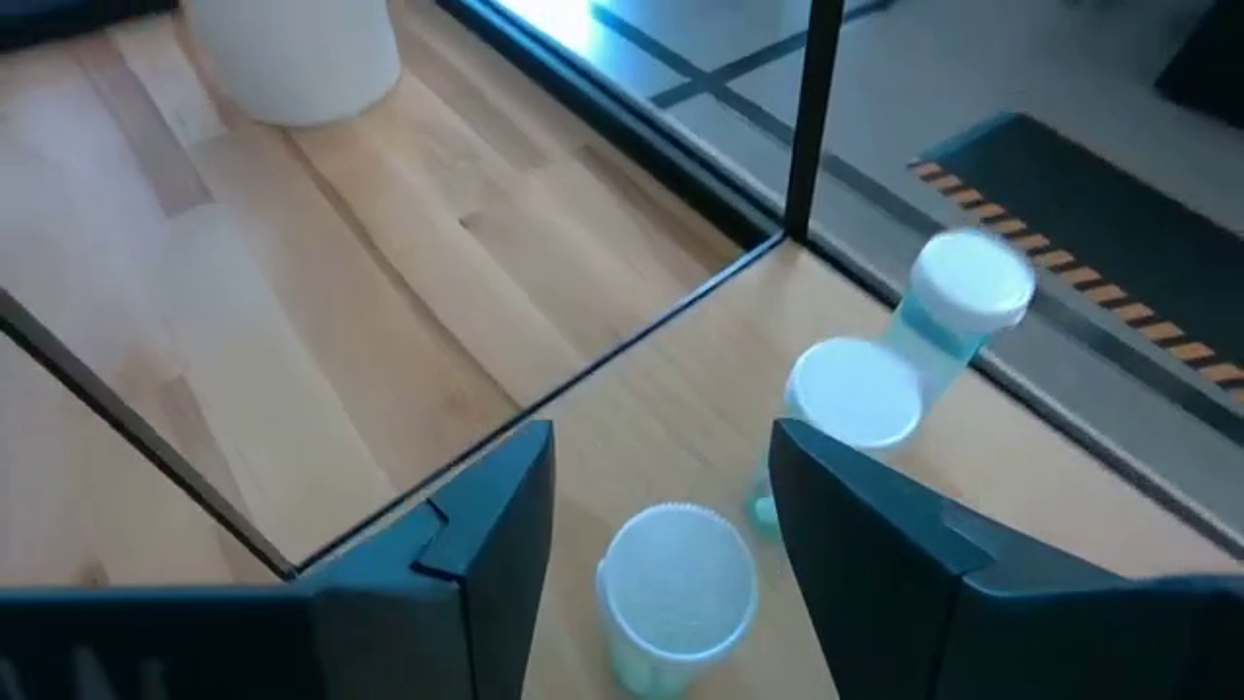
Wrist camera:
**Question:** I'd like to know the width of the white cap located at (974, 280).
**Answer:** I'd put it at 26 mm.

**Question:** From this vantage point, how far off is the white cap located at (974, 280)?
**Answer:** 150 mm, roughly.

